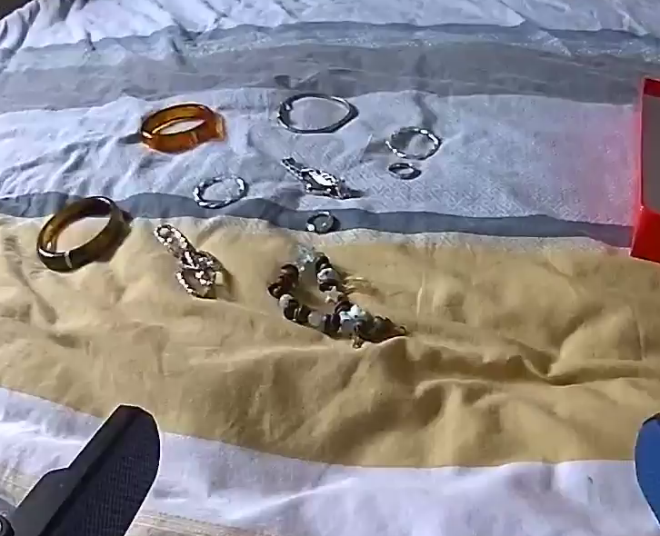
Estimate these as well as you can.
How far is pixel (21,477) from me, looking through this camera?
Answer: roughly 9.4 inches
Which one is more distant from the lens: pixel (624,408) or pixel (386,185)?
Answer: pixel (386,185)
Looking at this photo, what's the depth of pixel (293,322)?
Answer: roughly 12.1 inches
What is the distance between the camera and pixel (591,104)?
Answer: roughly 18.1 inches
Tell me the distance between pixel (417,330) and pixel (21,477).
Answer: roughly 8.9 inches
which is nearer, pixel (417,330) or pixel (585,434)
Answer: pixel (585,434)
